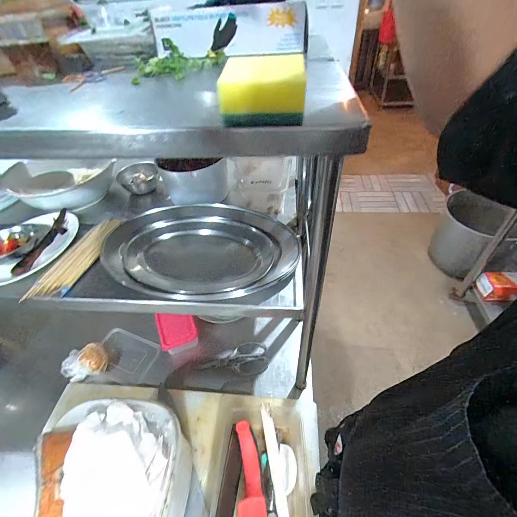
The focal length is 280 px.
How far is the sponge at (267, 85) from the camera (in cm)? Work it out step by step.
Edges: (216, 90), (305, 90)
True size ≈ 8.0 cm
Size in the image = 305 − 216 = 89 px
Distance from the camera = focal length × true size ÷ size in the image = 280 × 8.0 ÷ 89 = 25.2 cm
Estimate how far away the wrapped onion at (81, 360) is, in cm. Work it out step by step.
Edges: (60, 372), (107, 353)
True size ≈ 12.9 cm
Size in the image = √((107 − 60)² + (372 − 353)²) = 51 px
Distance from the camera = focal length × true size ÷ size in the image = 280 × 12.9 ÷ 51 = 70.8 cm
